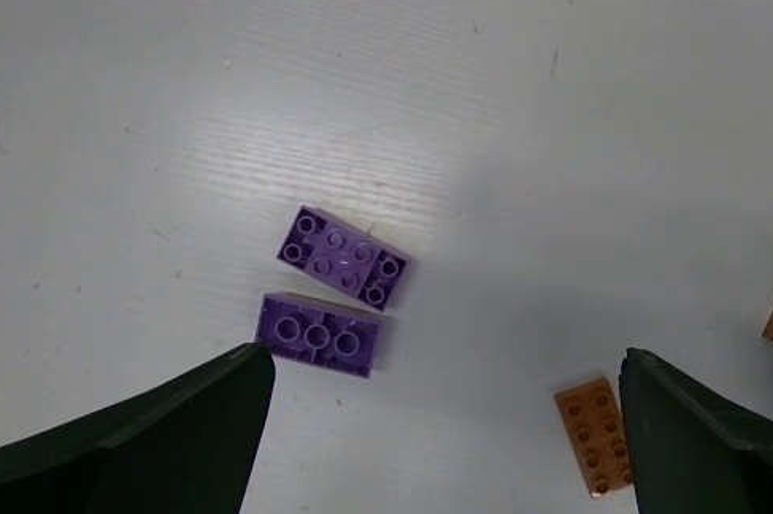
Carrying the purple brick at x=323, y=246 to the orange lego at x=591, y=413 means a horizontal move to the right in the frame.
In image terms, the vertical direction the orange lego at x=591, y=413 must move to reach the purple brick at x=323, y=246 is up.
